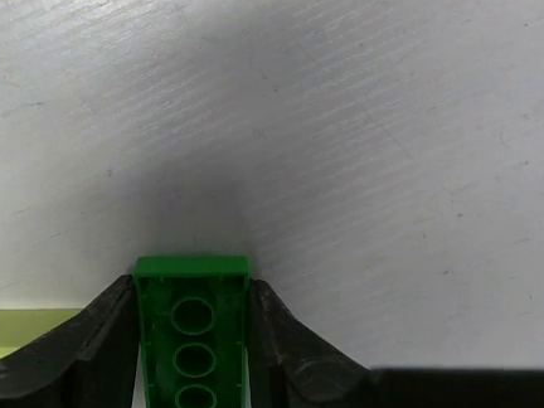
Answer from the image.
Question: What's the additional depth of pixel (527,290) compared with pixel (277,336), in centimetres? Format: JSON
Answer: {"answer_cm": 6.6}

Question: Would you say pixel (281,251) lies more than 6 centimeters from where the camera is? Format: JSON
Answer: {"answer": true}

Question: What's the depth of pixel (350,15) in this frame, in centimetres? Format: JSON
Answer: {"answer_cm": 12.5}

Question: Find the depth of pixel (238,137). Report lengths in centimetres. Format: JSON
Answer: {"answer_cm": 13.3}

